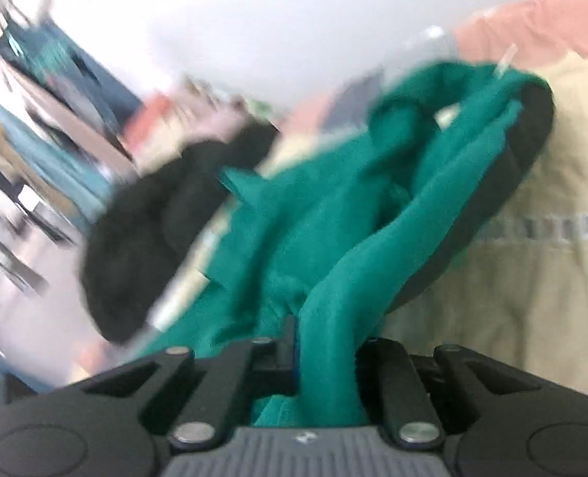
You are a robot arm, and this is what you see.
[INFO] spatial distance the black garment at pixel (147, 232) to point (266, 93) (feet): 4.2
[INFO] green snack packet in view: Nope.
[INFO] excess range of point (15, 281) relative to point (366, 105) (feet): 3.0
